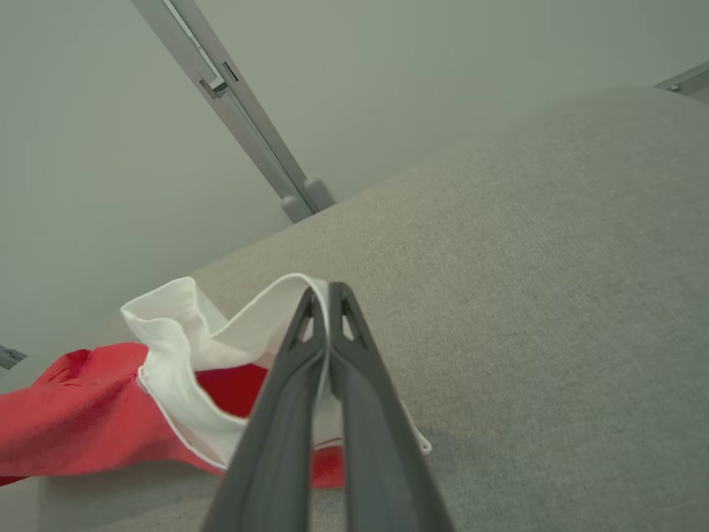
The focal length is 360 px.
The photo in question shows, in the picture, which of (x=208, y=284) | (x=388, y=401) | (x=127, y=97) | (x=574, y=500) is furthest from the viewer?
(x=127, y=97)

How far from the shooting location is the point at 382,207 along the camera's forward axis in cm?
37.7

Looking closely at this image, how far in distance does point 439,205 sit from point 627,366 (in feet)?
0.609

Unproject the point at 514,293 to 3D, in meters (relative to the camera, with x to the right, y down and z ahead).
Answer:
(0.106, 0.018, 0.254)

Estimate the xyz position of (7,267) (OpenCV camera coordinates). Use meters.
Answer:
(-0.759, 0.004, 0.705)

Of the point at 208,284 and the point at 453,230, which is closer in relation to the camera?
the point at 453,230

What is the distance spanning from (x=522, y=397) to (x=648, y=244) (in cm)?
12.9

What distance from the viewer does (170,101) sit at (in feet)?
1.809

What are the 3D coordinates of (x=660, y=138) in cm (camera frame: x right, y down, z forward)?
(23.2, -9.7, 29.4)

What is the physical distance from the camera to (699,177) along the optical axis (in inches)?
10.20

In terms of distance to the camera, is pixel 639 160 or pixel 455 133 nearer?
pixel 639 160

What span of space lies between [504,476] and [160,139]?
653mm

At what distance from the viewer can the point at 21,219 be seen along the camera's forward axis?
0.636 meters

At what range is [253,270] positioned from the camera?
397mm

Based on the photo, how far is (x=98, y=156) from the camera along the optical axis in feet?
1.922

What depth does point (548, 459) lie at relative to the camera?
0.629 feet

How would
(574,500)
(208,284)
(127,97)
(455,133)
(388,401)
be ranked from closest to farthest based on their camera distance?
1. (388,401)
2. (574,500)
3. (208,284)
4. (127,97)
5. (455,133)

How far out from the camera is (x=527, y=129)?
0.360 metres

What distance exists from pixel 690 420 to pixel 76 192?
83.6cm

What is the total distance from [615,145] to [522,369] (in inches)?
8.20

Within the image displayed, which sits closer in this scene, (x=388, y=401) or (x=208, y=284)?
(x=388, y=401)

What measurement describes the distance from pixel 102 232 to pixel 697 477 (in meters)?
0.860

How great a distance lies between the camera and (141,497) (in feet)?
0.861
